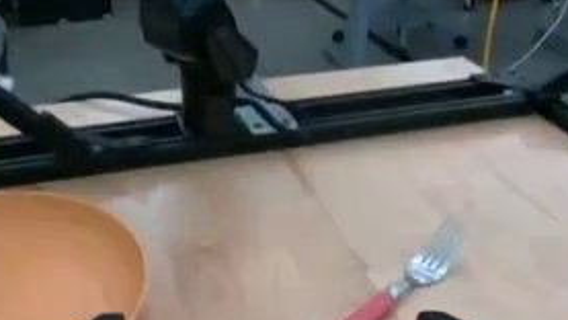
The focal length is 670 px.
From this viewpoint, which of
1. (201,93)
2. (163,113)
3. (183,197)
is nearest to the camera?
(183,197)

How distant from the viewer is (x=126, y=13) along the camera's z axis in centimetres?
367.2

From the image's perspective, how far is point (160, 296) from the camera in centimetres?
46.5

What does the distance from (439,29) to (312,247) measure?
3.131m

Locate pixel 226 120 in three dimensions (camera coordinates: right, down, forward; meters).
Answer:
(-0.058, -0.038, 0.657)

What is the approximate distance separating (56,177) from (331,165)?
25.9 centimetres

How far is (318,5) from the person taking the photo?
385.0 centimetres

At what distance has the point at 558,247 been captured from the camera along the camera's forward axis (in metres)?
0.540

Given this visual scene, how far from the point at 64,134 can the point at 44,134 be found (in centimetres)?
1.9

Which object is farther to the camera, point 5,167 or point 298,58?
point 298,58

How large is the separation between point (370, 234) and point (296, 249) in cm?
6.4

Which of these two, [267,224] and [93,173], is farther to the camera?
[93,173]

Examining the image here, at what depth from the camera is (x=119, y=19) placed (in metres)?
3.653

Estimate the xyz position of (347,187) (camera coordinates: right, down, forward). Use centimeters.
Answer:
(5.5, 2.6, 61.1)

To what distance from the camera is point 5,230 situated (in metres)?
0.500

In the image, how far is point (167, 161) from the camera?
63.3 cm

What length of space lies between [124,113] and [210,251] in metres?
0.255

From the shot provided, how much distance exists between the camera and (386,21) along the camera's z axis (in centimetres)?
354.0

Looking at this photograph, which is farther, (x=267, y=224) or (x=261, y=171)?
(x=261, y=171)

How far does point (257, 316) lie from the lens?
1.480 ft

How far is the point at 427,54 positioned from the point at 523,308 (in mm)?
2818

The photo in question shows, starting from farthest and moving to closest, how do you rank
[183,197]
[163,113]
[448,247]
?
[163,113]
[183,197]
[448,247]

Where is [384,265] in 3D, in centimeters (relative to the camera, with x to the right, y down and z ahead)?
(7.4, 8.1, 51.1)
